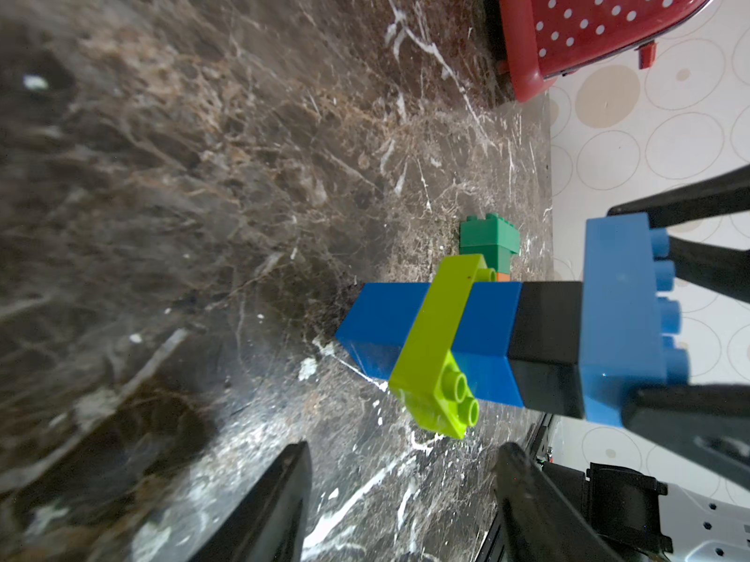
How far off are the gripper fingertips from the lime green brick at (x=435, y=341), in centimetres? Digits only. 4
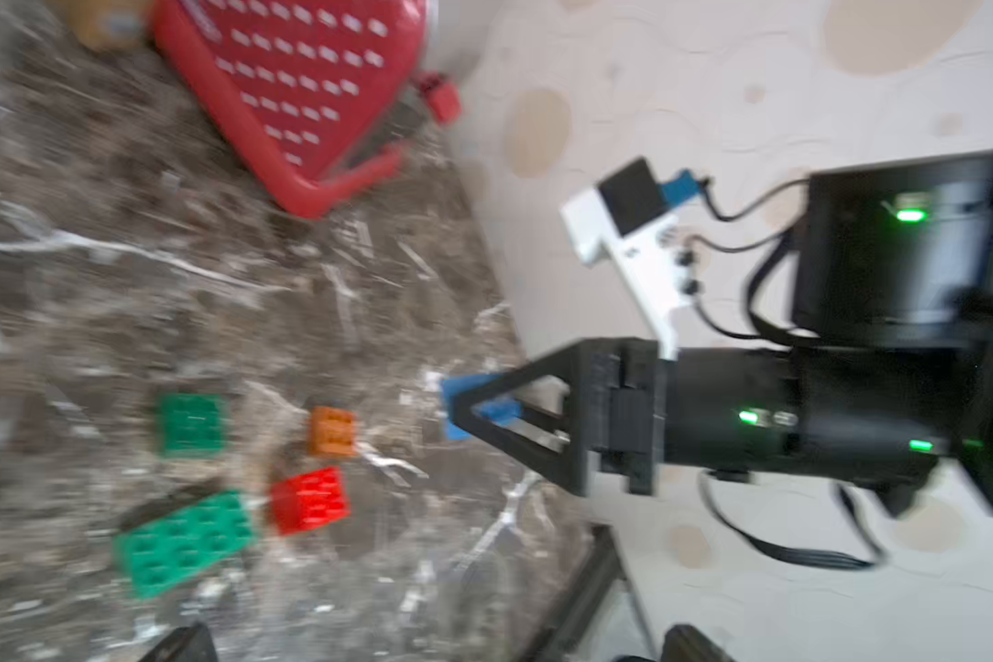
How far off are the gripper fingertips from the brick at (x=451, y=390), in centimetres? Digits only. 16
